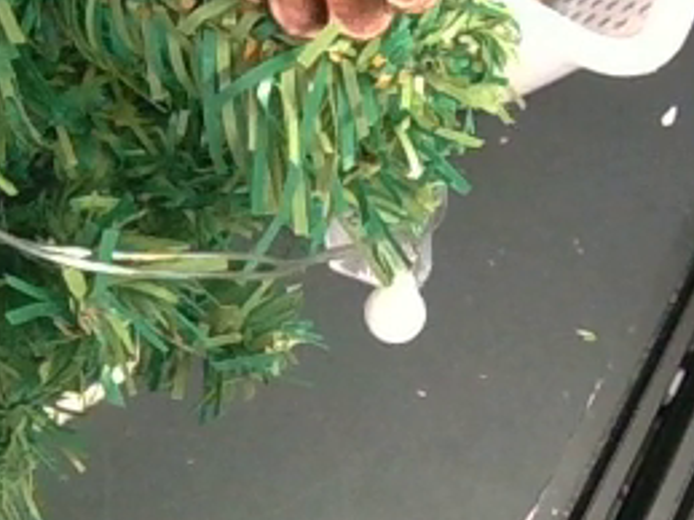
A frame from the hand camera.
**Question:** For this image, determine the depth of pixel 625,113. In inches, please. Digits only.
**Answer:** 20.0

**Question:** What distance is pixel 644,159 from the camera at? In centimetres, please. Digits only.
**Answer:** 50.2

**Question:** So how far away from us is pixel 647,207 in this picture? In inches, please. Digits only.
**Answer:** 19.3

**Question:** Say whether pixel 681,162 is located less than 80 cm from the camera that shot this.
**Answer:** yes

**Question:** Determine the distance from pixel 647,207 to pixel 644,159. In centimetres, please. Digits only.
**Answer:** 2.6

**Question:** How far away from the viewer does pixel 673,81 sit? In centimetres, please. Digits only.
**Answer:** 52.7

